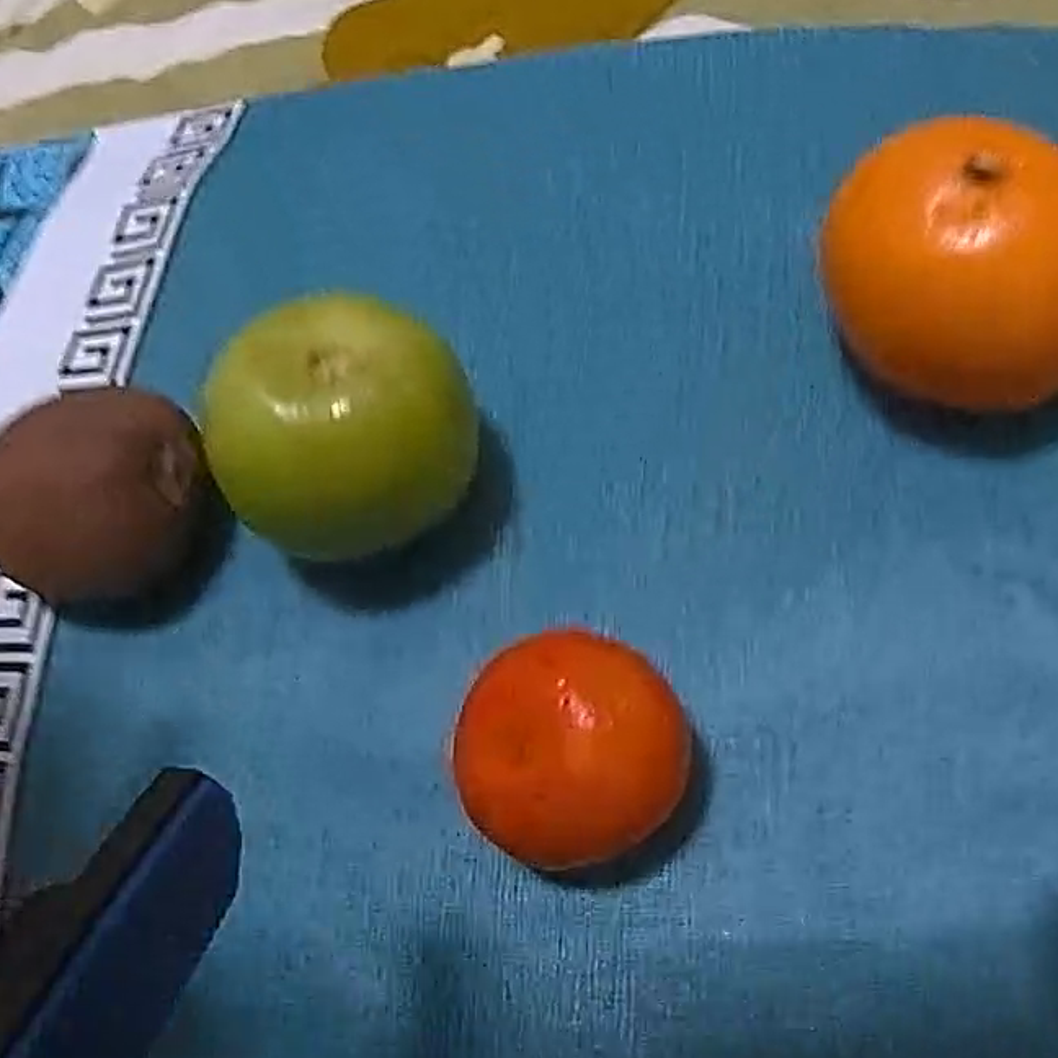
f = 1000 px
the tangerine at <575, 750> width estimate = 3.8 centimetres
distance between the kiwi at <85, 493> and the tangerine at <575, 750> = 11.7 centimetres
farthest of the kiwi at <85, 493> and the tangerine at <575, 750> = the kiwi
